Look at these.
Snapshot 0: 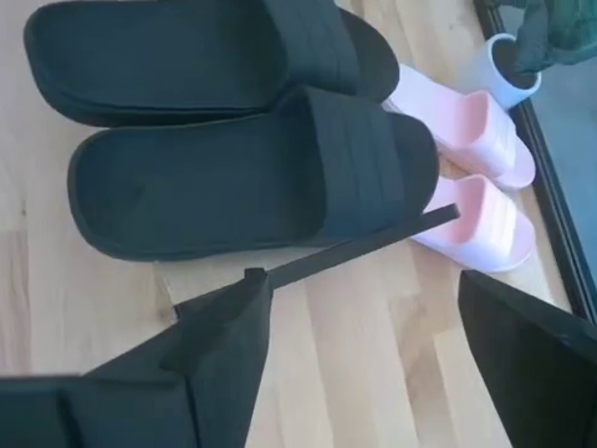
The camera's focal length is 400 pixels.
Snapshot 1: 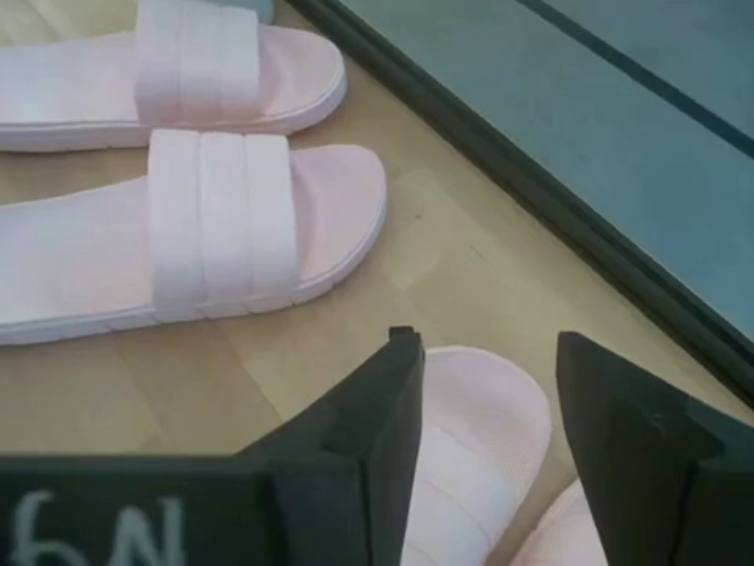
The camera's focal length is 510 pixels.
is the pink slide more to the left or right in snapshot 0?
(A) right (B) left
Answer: A
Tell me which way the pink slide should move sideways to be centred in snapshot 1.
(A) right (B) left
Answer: A
